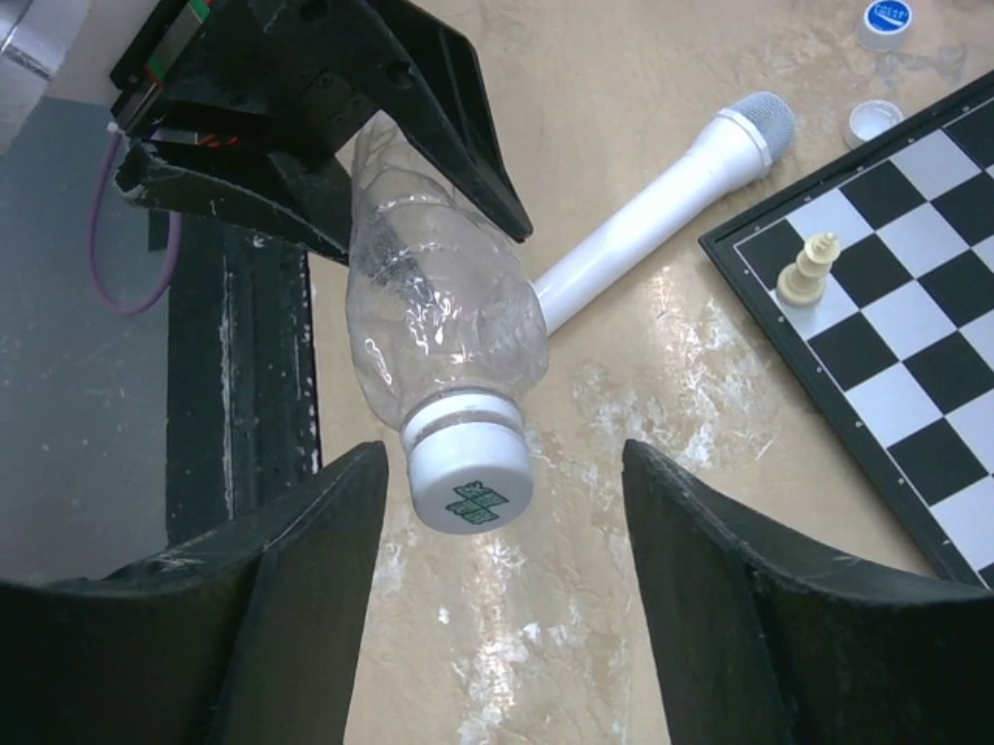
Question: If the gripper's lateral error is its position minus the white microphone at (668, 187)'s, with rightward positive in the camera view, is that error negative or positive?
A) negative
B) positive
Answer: A)

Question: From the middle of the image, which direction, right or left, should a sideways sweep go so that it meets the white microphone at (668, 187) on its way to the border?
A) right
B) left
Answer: A)

